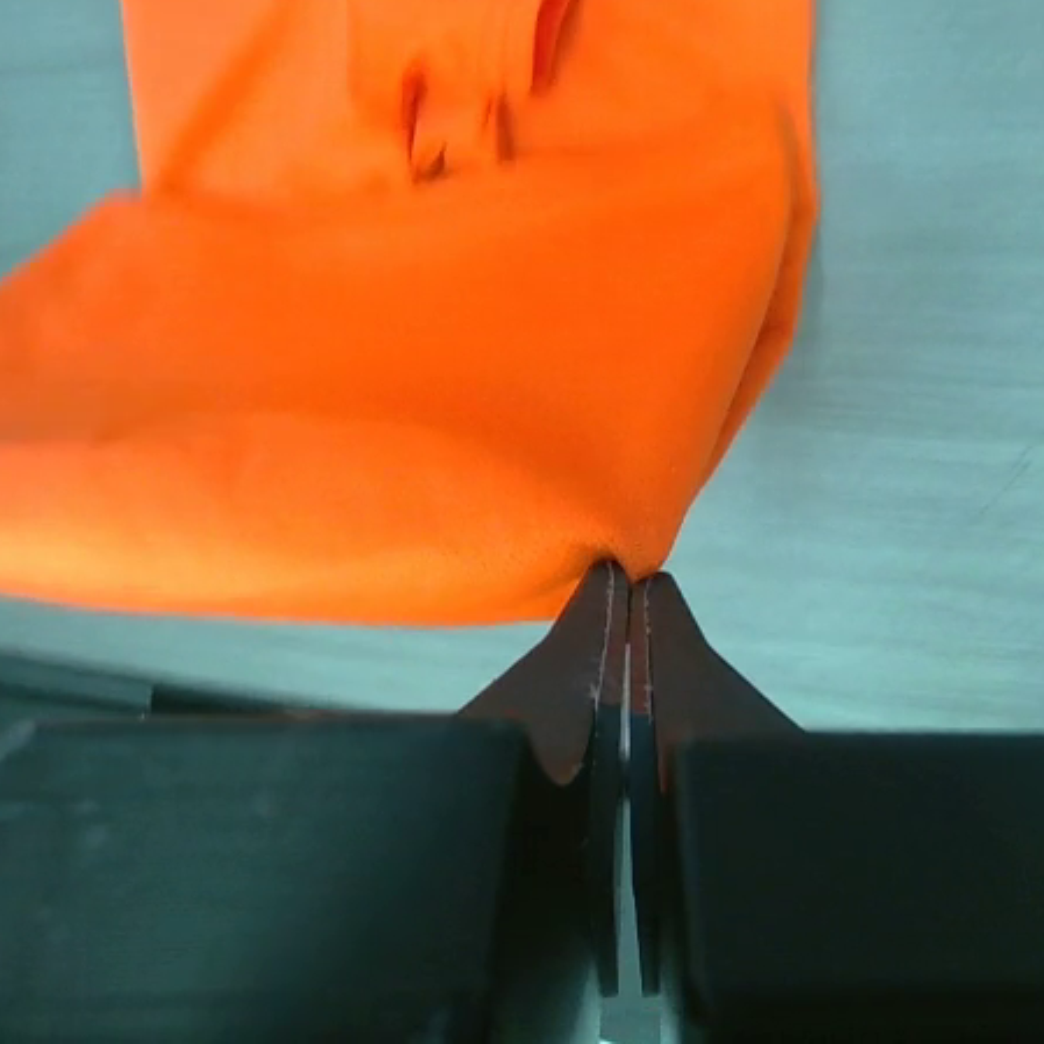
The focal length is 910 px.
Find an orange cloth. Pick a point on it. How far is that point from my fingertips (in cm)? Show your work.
Where the fingertips would meet: at (630, 595), depth ≈ 14.9 cm
Orange cloth: at (419, 287), depth ≈ 25.4 cm
Ahead = object depth − fingertip depth = 25.4 − 14.9 = 10.5 cm
Right of the fingertips ≈ -6.1 cm
Down from the fingertips ≈ -7.3 cm
Total distance = √(ahead² + right² + down²) = √(10.5² + (-6.1)² + (-7.3)²) = 14.2 cm
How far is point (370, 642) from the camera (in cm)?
33.5
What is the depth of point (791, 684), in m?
0.296
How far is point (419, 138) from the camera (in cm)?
27.7
